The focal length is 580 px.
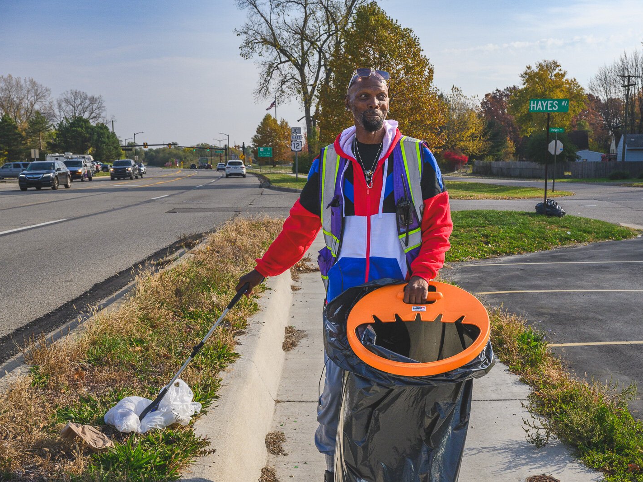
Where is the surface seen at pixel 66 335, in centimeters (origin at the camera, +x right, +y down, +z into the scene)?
(-195, 73, 449)

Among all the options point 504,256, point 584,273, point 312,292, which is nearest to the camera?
point 312,292

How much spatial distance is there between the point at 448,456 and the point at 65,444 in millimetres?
1764

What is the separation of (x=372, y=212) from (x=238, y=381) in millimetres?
1702

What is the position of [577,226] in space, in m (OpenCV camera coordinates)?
(5.88, -0.32, 13.10)

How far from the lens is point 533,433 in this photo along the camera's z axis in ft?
11.4

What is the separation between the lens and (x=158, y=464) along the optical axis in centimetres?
264

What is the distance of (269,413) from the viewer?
12.6ft

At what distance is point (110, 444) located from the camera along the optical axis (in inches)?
107

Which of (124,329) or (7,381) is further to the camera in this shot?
(124,329)

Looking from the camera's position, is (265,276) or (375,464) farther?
(265,276)

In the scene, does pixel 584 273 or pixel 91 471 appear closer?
pixel 91 471

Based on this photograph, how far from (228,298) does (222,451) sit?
255cm

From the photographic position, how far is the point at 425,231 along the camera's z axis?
8.48 feet

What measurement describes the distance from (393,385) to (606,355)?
3684 millimetres

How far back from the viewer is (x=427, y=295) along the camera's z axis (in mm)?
2348

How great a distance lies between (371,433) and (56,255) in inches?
342

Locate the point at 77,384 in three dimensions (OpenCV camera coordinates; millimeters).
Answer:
(-1485, 875, 3561)

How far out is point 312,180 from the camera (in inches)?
110

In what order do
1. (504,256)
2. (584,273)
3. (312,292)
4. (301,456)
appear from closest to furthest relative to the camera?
(301,456) < (312,292) < (584,273) < (504,256)

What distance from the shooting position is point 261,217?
514 inches

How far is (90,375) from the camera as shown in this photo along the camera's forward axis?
12.3ft

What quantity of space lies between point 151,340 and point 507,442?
101 inches
